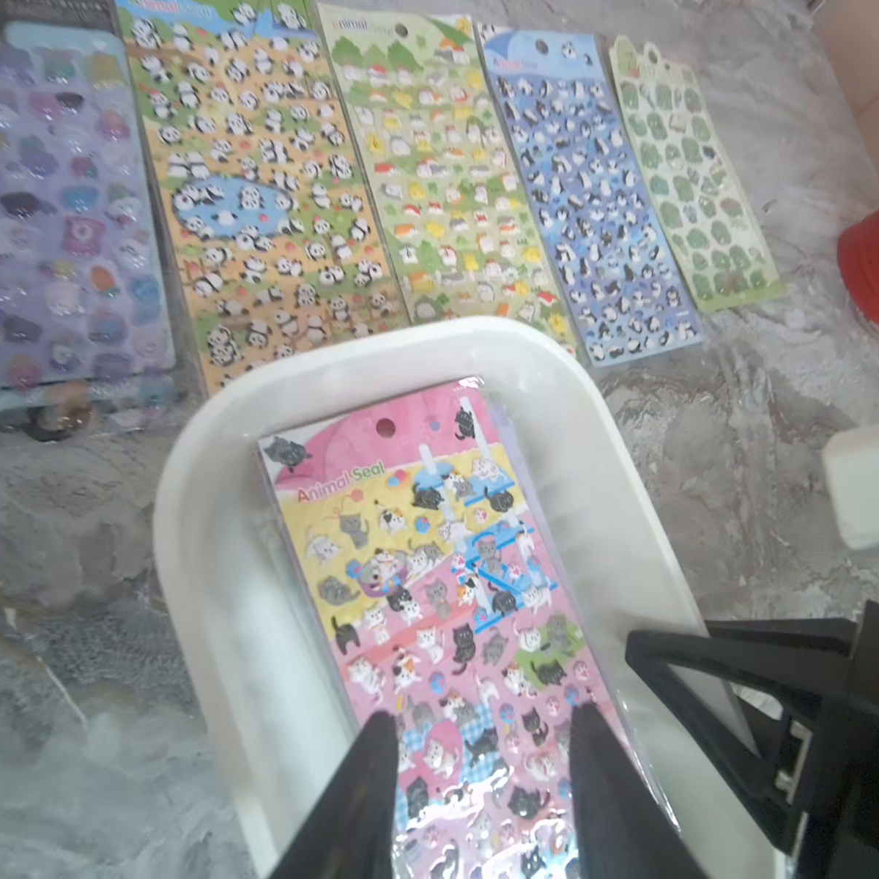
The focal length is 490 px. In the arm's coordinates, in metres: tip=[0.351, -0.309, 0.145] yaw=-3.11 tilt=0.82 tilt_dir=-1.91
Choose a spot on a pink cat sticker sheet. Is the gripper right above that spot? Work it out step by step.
Pink cat sticker sheet: at (401, 563)
Spot straight below the gripper: (393, 668)
Error right in the image ≈ 0.001 m
Error up in the image ≈ 0.035 m
Image right, in the arm's axes = (cos(yaw), sin(yaw)) = (cos(-3.11), sin(-3.11)) = (-1.000, -0.032)
Image up, in the arm's axes = (-sin(yaw), cos(yaw)) = (0.032, -1.000)
Move = error right · image right + error up · image up = 0.001 · (-1.000, -0.032) + 0.035 · (0.032, -1.000) = (0.000, -0.035) m
New position = tip + move = (0.351, -0.309) + (0.000, -0.035) = (0.351, -0.344) m
Length of the move = √(0.000² + (-0.035)²) = 0.035 m
Lined up (within 0.02 m)? 0.035 ≥ 0.02, so no
